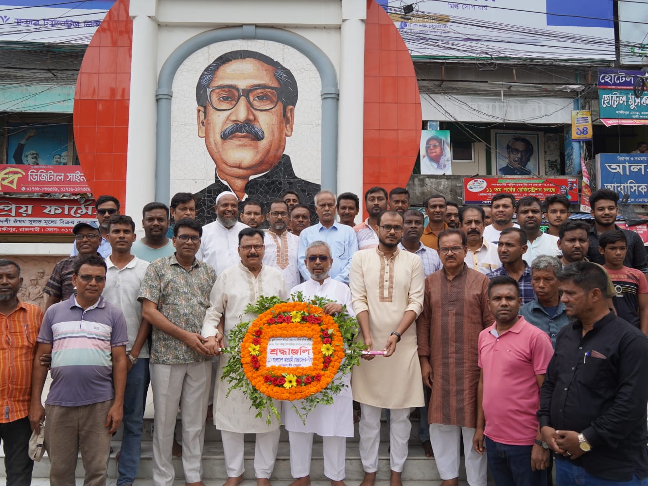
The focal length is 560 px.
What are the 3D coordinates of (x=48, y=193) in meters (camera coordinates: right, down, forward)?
(-7.30, -1.31, 14.69)

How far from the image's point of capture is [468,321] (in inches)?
166

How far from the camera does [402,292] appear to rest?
4389 millimetres

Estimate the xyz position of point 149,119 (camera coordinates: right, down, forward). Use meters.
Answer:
(-2.36, -1.67, 7.51)

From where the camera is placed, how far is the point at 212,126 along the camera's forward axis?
7.60 metres

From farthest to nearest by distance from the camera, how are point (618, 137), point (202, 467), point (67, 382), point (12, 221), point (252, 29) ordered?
point (618, 137), point (12, 221), point (252, 29), point (202, 467), point (67, 382)

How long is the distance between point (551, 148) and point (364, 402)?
15.2 meters

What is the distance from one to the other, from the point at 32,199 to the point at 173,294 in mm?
12525

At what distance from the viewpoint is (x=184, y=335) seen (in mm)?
4125

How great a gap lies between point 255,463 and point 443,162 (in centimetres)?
1290

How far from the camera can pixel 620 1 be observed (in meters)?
16.7

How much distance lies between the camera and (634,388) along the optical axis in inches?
110

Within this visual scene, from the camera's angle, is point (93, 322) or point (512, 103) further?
point (512, 103)

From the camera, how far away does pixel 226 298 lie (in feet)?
14.4

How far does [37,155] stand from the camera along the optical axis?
53.6 feet

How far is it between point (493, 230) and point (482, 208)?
0.29 m

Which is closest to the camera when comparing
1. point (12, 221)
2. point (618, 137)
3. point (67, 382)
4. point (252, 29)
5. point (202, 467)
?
point (67, 382)

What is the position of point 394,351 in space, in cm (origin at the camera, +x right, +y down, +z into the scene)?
(55, 84, 432)

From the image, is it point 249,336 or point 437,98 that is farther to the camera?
point 437,98

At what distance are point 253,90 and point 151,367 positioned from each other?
4609 mm

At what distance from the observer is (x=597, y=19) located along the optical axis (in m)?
16.5

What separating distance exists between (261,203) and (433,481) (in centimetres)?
432

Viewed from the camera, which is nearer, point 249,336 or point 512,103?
point 249,336
